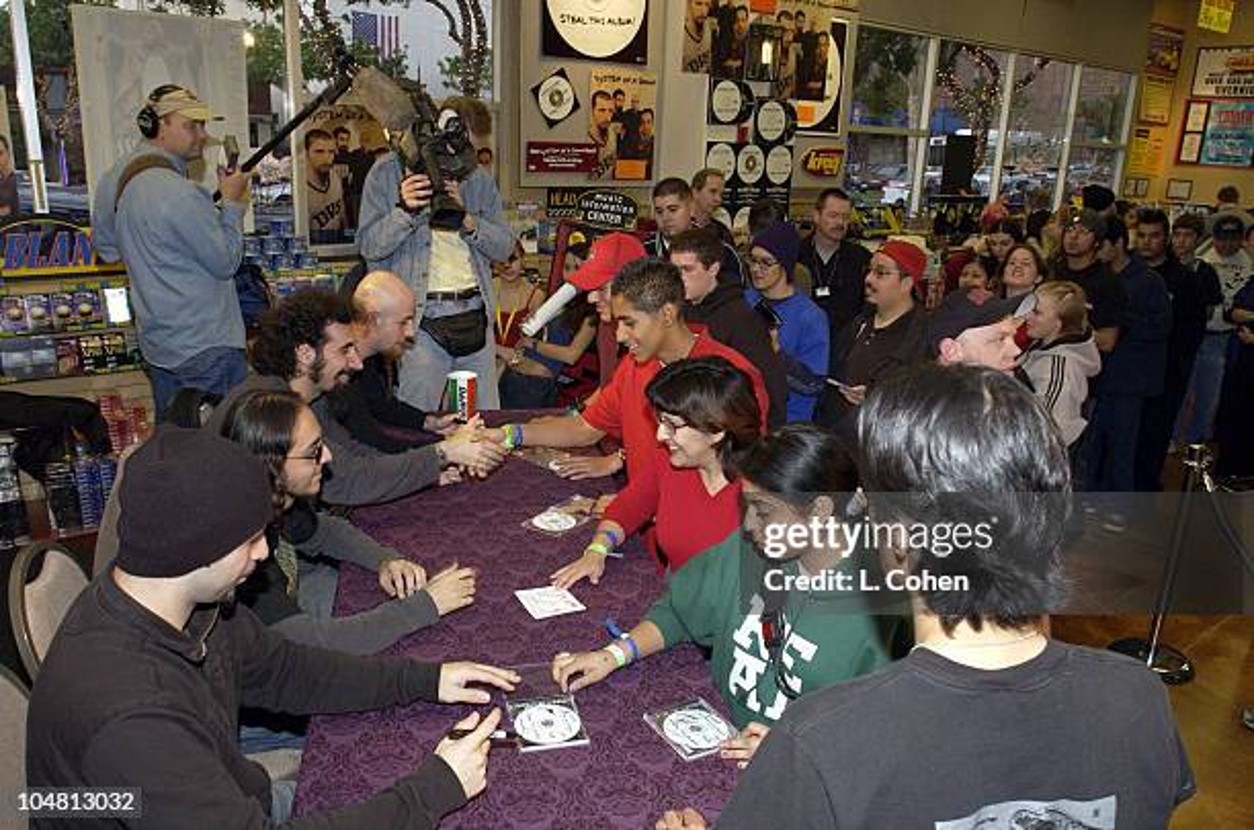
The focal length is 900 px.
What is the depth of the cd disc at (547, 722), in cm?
181.5
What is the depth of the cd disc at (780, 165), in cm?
789.1
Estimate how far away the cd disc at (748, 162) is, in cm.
762.9
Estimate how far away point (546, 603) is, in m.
2.29
